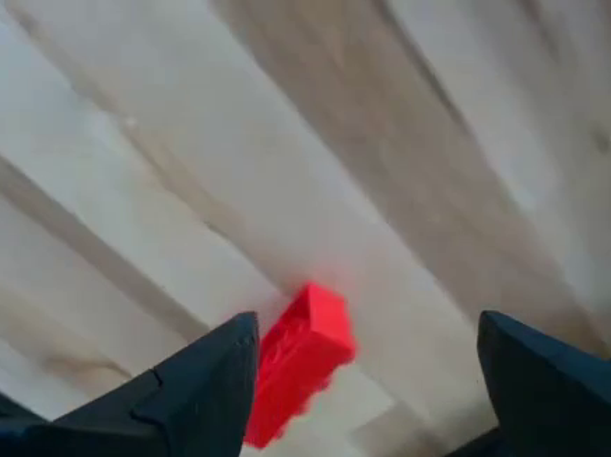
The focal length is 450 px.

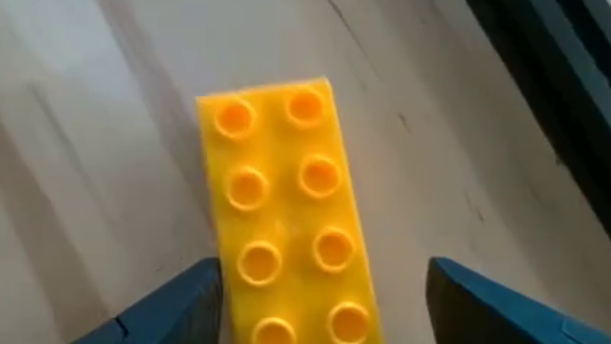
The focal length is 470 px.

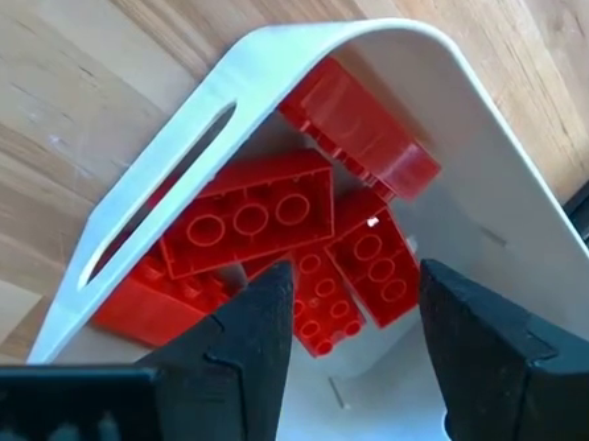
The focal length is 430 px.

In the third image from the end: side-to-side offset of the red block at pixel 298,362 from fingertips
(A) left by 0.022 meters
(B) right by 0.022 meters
A
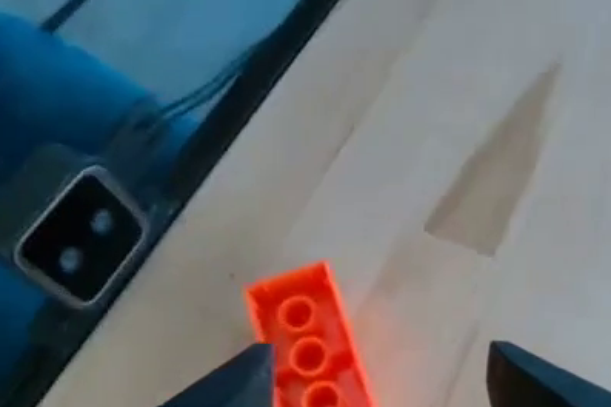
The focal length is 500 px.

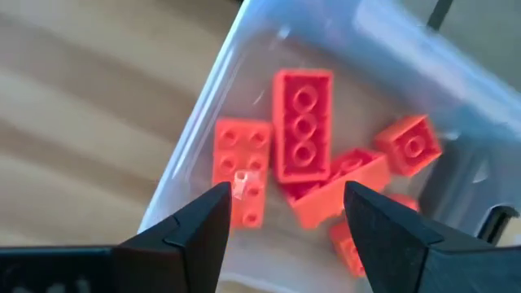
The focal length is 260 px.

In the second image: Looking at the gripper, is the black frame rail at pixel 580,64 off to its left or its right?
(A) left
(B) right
B
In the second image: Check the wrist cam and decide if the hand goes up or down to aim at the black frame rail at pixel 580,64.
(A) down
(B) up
B
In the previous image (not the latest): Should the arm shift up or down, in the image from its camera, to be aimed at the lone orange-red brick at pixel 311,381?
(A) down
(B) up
A
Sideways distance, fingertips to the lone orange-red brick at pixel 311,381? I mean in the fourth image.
Left by 0.020 meters.
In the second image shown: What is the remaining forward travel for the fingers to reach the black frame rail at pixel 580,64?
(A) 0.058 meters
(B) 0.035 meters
B
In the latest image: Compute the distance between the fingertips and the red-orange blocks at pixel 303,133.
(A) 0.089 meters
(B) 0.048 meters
B
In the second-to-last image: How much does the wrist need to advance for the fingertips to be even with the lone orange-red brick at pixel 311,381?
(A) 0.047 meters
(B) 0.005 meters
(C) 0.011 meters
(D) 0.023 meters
A
